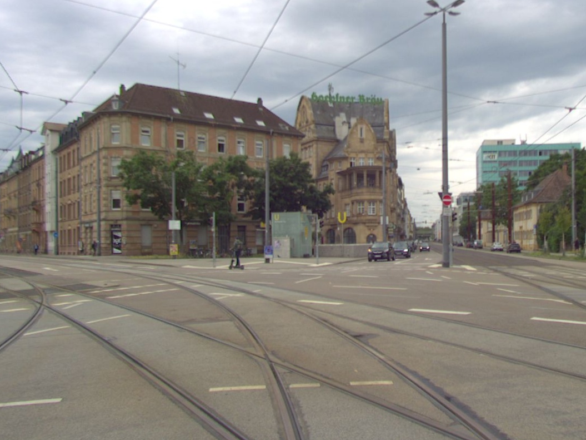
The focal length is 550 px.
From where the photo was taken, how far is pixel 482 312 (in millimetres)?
10985

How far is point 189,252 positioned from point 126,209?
11.3 m

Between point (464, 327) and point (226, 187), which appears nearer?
point (464, 327)

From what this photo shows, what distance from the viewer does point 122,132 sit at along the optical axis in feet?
207

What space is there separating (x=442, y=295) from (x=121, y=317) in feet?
26.6

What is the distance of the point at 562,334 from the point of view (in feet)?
27.4

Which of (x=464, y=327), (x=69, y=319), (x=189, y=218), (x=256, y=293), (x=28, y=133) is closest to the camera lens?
(x=464, y=327)

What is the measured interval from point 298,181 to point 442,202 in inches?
1323

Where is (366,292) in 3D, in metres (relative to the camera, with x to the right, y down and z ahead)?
(2.18, 2.10, 16.24)

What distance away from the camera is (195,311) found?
43.5 feet

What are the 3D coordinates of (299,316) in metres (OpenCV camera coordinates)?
(0.15, 1.93, 11.45)

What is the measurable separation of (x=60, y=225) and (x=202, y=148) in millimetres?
25637

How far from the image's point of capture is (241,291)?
18.6 m

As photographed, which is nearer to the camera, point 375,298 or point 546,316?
point 546,316

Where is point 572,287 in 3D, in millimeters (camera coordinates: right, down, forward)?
(9135, 2143, 17138)

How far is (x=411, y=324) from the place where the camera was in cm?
979

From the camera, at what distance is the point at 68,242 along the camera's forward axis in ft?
253

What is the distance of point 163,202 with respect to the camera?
5684 centimetres

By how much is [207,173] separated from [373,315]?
159 ft

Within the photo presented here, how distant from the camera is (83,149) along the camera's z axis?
233 feet

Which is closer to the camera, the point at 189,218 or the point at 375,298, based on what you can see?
the point at 375,298

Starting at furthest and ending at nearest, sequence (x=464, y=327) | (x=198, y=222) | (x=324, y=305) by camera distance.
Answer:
(x=198, y=222), (x=324, y=305), (x=464, y=327)

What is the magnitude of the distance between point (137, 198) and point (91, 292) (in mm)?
45814
